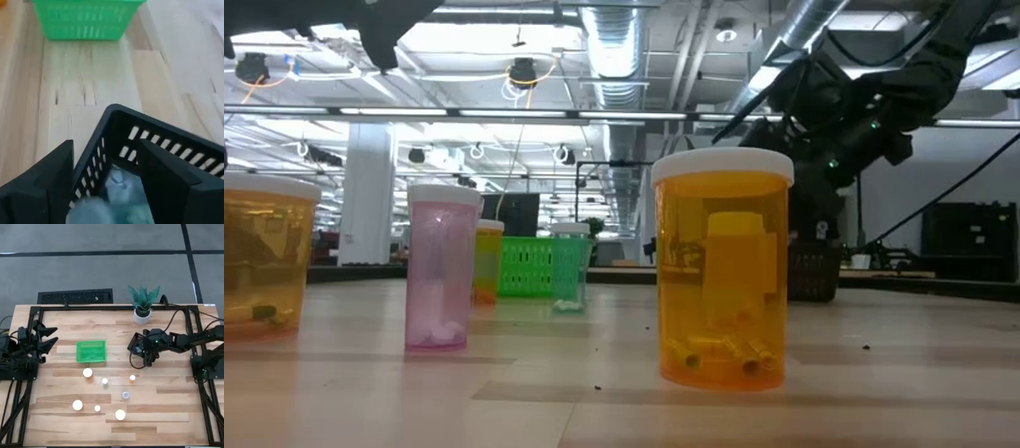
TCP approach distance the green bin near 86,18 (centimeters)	13.0
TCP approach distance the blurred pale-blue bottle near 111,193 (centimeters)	2.3
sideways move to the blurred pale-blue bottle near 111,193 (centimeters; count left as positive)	-0.8
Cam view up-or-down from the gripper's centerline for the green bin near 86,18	up
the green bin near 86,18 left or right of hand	left
